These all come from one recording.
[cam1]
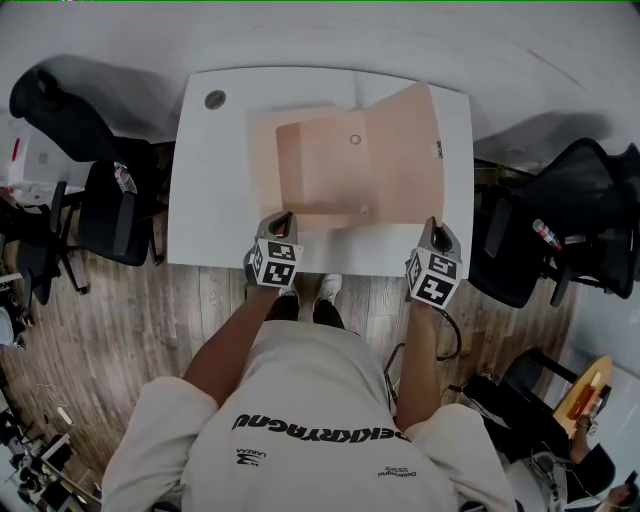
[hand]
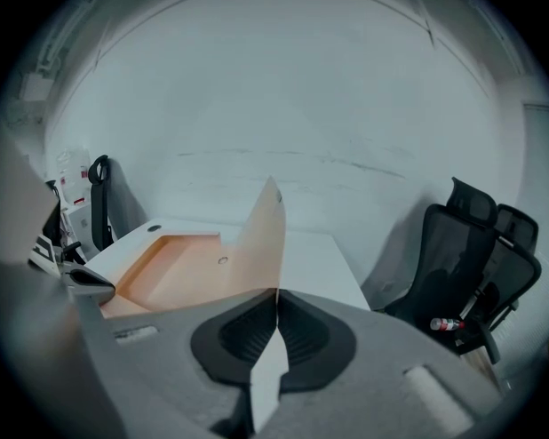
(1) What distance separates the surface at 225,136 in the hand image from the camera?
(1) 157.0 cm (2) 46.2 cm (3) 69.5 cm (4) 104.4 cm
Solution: 2
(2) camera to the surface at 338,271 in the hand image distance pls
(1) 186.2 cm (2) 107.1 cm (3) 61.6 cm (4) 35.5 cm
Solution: 4
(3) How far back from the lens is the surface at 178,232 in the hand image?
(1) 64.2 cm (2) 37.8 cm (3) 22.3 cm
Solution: 2
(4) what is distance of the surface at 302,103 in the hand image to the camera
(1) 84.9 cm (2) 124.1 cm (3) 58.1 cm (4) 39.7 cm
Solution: 4
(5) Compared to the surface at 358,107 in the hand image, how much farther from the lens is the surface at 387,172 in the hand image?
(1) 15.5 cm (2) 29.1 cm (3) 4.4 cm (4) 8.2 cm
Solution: 4
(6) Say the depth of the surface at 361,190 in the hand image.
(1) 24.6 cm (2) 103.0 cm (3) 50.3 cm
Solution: 3
